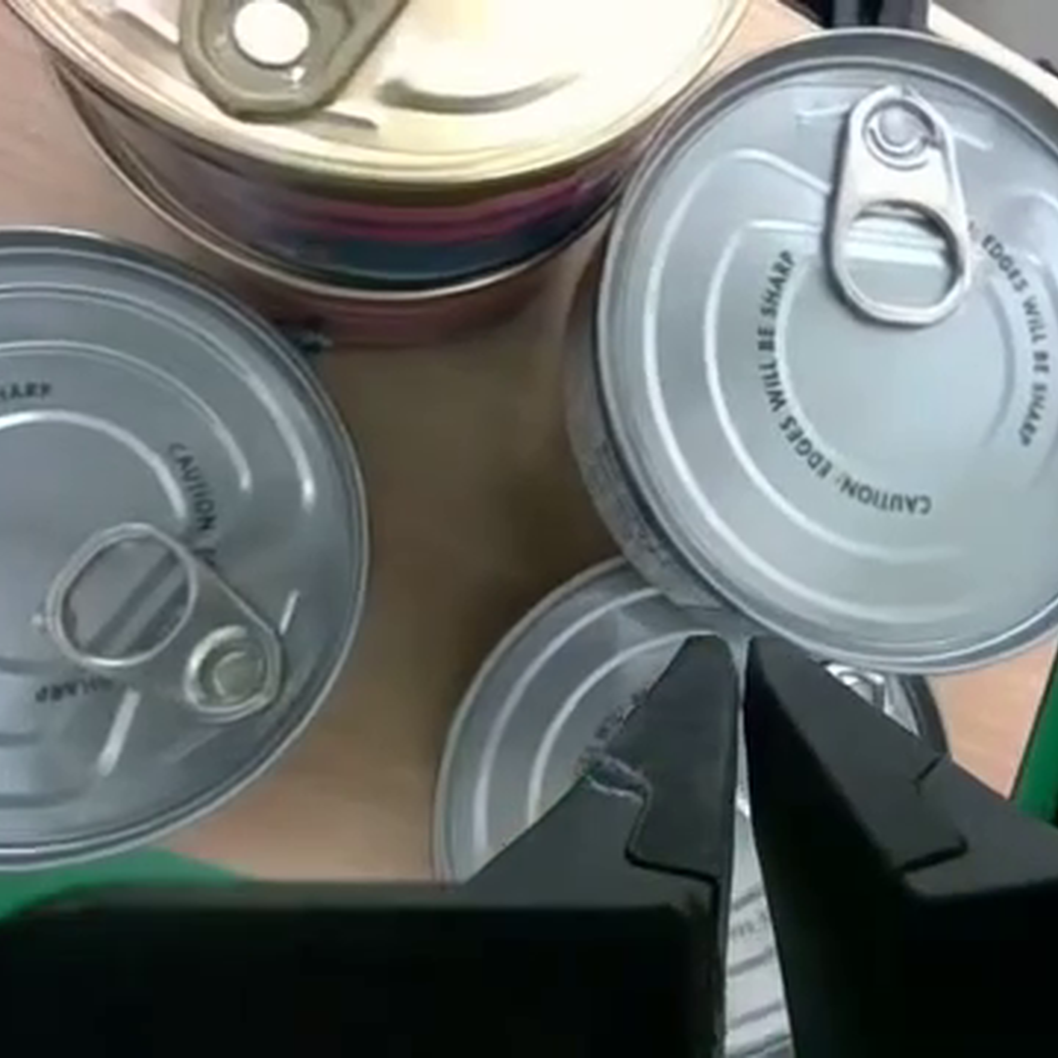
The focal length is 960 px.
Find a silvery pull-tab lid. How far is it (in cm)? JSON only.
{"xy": [894, 177], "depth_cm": 12.7}
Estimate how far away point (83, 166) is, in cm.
16.1
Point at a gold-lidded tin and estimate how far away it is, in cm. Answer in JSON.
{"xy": [386, 136], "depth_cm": 9.3}
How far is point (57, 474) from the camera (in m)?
0.130
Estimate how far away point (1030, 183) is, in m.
0.134
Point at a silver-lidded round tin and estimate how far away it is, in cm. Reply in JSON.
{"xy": [54, 539], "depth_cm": 12.9}
